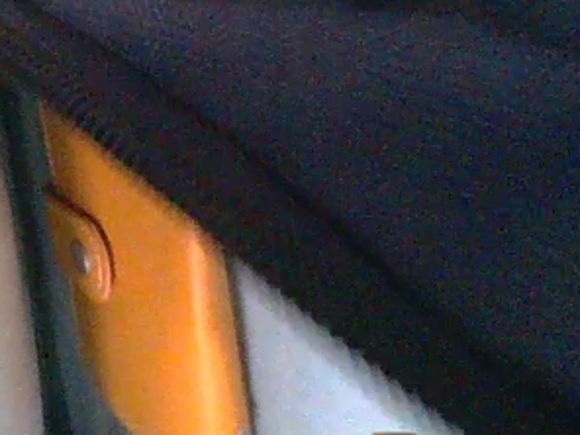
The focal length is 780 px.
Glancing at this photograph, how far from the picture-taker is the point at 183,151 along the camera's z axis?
0.299ft

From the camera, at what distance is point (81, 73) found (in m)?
0.10

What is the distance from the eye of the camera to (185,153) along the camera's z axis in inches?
3.58

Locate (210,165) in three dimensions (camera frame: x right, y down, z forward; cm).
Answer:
(-0.9, -0.6, 9.0)

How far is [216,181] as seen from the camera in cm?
8.9

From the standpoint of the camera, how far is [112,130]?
93 millimetres

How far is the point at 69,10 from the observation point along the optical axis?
105mm

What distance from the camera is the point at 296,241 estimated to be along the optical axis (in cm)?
8.7

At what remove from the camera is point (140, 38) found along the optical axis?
10.1 centimetres

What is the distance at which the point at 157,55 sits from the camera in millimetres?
100
